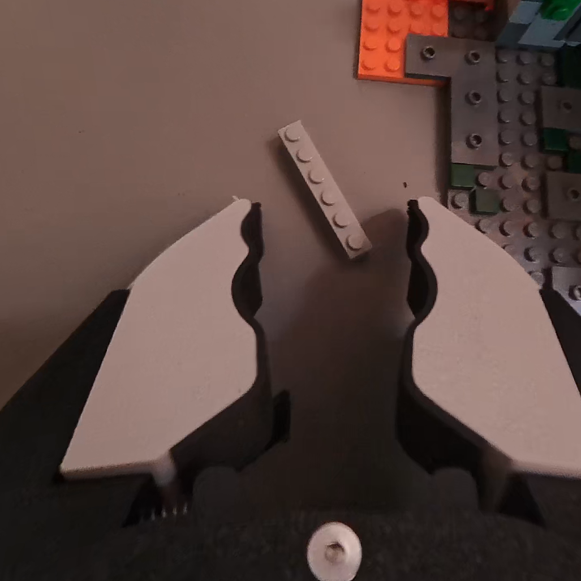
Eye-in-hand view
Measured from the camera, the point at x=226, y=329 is 8.6 centimeters away.
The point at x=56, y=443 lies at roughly 7.1 centimeters from the camera.
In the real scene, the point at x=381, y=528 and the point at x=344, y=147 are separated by 12.2 centimeters, point to point.
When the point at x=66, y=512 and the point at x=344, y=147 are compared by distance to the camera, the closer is the point at x=66, y=512.
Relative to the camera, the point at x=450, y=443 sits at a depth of 6.9 centimeters.
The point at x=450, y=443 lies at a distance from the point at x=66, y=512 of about 5.2 centimeters.
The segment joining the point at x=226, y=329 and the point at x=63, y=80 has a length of 12.6 centimeters.
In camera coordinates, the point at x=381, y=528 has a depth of 5.4 centimeters.
